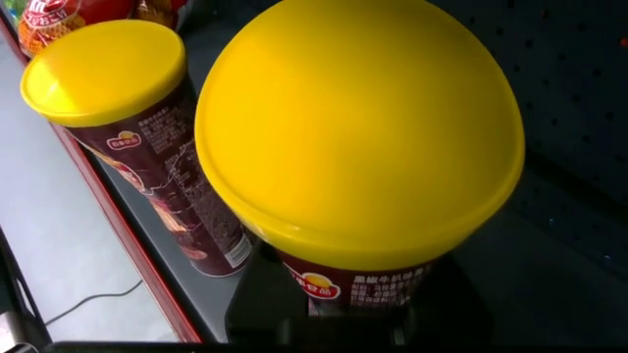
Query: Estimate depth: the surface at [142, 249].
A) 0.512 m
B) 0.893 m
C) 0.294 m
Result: C) 0.294 m
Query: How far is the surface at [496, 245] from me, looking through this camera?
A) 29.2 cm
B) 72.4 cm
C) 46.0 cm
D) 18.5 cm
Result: A) 29.2 cm
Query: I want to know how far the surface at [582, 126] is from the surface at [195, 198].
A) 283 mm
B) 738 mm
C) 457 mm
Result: A) 283 mm
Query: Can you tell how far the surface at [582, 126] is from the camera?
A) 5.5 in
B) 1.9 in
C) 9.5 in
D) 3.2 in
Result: C) 9.5 in
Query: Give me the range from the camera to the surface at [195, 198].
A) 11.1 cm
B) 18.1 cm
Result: B) 18.1 cm
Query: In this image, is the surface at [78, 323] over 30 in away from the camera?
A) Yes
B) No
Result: A) Yes
